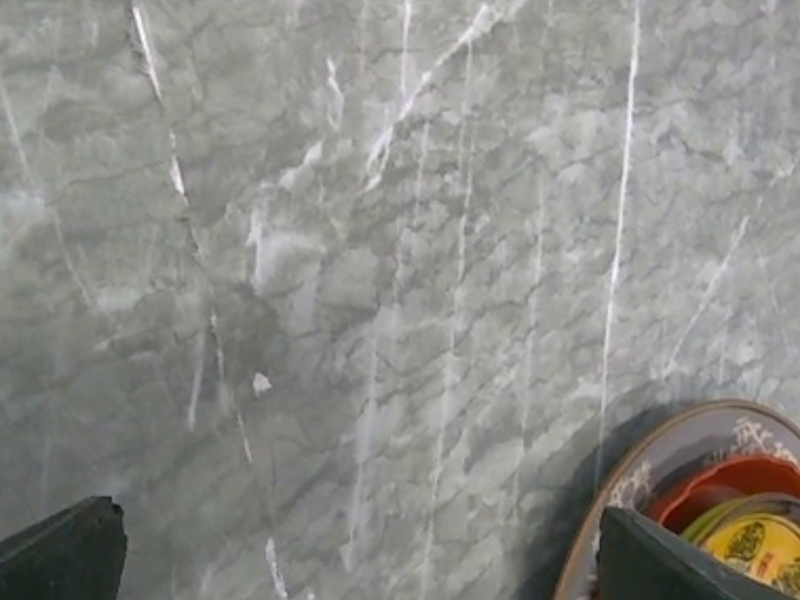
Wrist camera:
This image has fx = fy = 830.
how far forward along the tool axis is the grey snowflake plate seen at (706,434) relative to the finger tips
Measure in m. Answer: roughly 0.111 metres
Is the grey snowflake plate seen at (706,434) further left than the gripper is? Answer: nope
